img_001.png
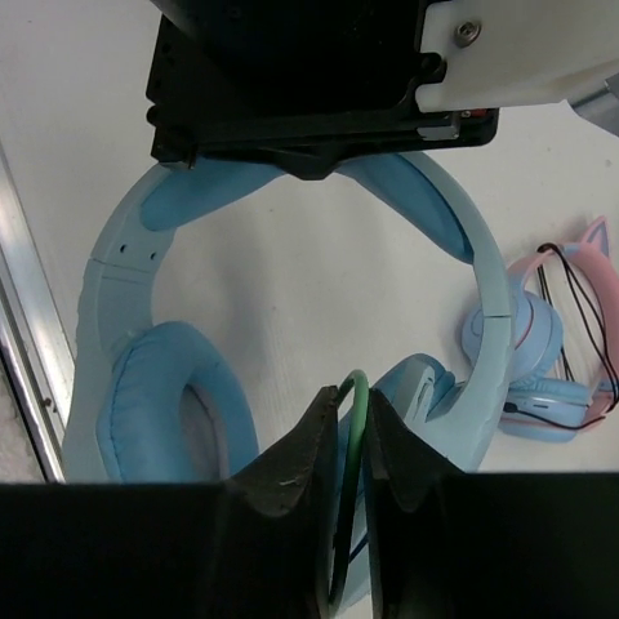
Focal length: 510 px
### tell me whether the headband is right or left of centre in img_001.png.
left

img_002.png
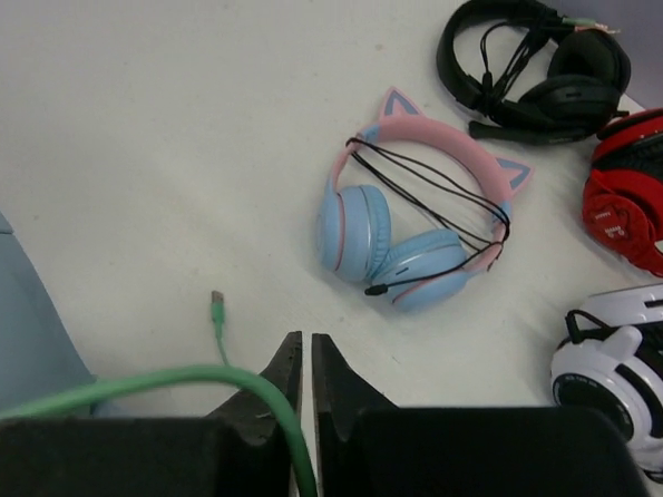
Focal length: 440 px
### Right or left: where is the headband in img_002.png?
right

